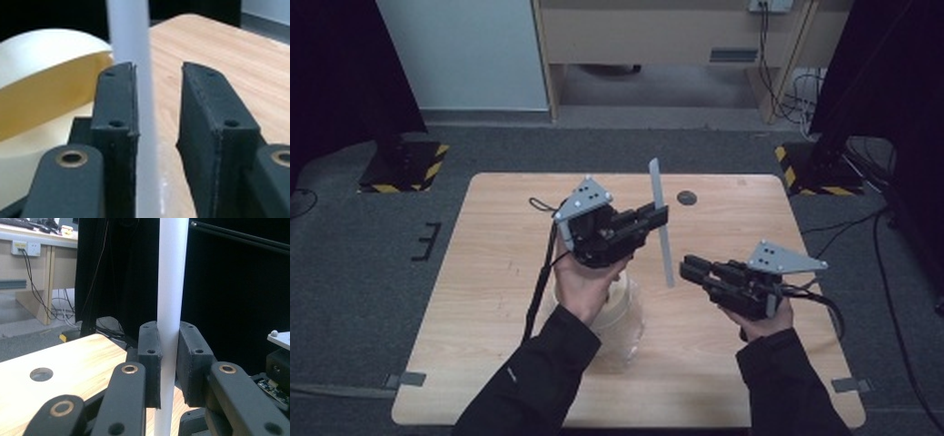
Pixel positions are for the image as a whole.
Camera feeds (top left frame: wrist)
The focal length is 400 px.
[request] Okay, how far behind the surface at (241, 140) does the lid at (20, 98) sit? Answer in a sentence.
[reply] My estimate is 12.5cm.
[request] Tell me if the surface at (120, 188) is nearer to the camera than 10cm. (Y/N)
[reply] Y.
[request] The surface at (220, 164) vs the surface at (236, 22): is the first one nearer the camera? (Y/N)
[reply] Y.
